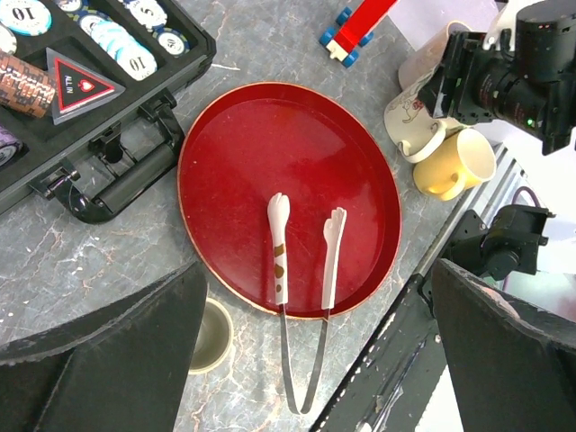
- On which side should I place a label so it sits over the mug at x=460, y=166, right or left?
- Right
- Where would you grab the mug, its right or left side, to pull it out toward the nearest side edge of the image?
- Right
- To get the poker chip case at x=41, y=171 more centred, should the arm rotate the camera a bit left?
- Yes
